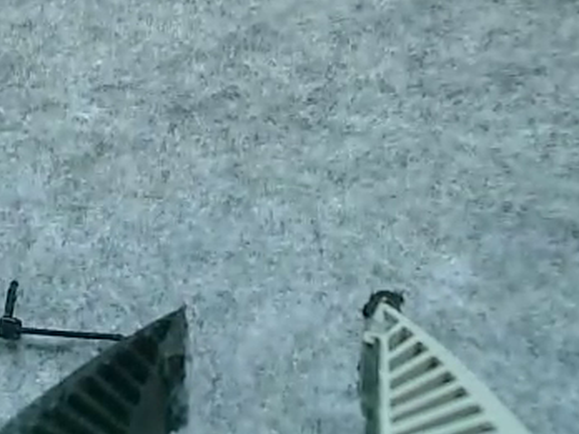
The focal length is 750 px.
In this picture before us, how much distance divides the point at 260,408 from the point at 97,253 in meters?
0.05

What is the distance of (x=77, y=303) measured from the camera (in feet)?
0.56

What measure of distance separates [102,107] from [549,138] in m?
0.10

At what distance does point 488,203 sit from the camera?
0.556ft

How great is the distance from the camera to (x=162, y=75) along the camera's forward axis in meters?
0.19

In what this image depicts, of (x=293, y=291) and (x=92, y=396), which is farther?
(x=293, y=291)

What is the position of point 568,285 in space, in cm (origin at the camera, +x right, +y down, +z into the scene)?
(5.7, 1.4, 16.3)

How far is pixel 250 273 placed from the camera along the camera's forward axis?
0.17 metres

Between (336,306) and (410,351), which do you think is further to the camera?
(336,306)

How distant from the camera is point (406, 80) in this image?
0.18 meters

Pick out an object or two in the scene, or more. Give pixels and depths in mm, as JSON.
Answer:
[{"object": "grey desk", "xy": [343, 25], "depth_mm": 184}]

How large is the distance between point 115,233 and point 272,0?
0.07m

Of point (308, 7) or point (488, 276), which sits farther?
point (308, 7)

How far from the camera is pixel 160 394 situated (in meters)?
0.12

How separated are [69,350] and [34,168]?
1.84 inches

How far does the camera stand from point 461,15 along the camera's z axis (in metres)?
0.18

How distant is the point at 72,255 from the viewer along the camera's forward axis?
176mm

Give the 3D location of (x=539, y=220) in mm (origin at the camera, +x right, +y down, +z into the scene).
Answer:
(53, 1, 167)
